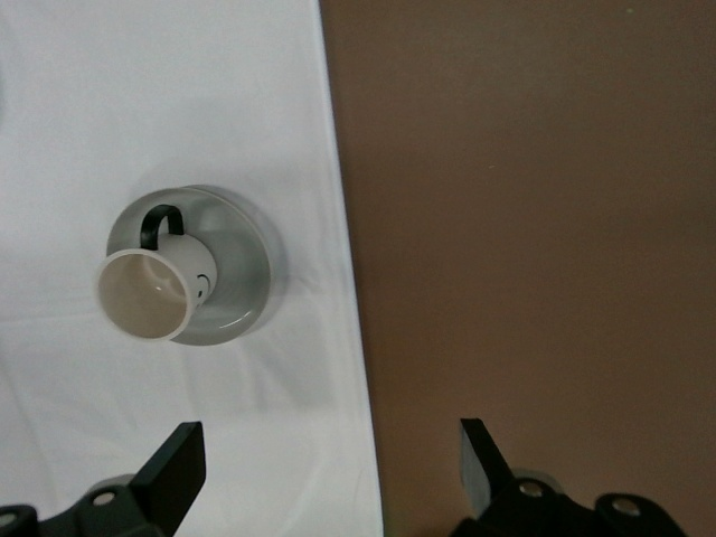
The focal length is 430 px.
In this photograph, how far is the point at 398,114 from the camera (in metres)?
0.433

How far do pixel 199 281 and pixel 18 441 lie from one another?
407mm

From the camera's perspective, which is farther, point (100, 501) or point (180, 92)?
point (180, 92)

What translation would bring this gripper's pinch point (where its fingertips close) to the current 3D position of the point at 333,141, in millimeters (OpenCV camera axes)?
(-17, -192, 279)

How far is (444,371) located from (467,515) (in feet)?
0.783

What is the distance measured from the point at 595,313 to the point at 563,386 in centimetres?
10.1

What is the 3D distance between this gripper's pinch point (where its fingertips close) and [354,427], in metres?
0.421

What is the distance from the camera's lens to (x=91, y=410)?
1.868 feet

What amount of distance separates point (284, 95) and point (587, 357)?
0.453 metres

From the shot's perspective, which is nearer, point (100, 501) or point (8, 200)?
point (100, 501)

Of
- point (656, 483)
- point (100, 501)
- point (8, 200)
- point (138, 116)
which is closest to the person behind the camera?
point (100, 501)

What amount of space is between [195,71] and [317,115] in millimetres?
128

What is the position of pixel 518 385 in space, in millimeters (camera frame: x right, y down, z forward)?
(194, 142, 531)

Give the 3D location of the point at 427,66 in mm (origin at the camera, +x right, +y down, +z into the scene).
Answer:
(65, -198, 418)

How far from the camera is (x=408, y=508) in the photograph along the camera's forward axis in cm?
60.6

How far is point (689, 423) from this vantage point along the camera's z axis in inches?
21.22

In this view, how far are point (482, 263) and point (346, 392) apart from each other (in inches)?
9.04

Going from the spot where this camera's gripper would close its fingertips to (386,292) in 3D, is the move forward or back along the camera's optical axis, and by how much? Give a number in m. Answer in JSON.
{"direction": "forward", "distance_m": 0.334}

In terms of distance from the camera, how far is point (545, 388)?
1.742 feet

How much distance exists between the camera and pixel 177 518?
0.125m

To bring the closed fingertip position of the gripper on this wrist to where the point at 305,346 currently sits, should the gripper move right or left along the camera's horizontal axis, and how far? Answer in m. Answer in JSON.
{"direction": "left", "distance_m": 0.055}

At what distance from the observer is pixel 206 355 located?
53.4cm

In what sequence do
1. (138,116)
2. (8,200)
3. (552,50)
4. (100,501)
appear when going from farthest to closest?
(8,200), (138,116), (552,50), (100,501)

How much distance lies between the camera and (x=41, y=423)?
0.581 m

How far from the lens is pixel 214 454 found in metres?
0.584

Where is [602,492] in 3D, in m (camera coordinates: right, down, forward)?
(0.328, 0.302, 0.581)

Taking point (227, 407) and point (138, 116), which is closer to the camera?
point (138, 116)
